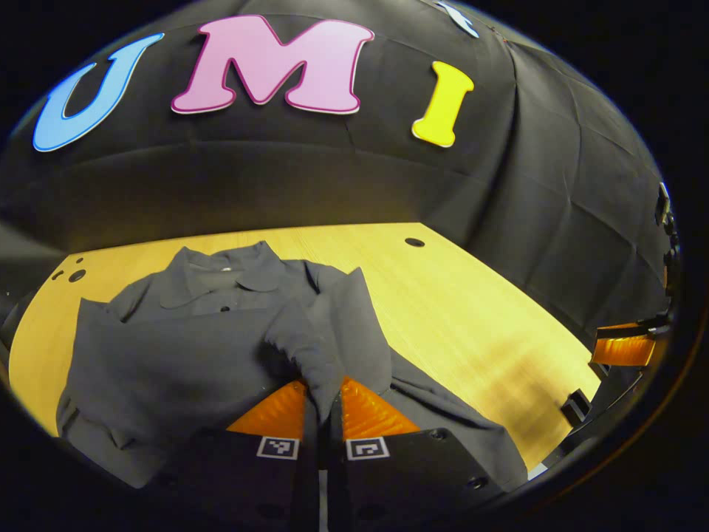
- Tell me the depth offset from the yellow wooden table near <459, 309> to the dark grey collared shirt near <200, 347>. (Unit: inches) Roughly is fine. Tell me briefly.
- My estimate is -8 inches.
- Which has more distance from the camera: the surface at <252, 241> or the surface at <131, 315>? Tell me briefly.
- It's the surface at <252, 241>.
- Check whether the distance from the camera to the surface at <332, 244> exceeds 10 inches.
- yes
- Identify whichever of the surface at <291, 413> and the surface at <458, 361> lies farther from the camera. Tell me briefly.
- the surface at <458, 361>
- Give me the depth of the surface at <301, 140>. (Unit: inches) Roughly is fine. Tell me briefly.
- The surface at <301, 140> sits about 16 inches away.
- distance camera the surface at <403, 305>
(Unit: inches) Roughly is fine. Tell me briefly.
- Maybe 15 inches.
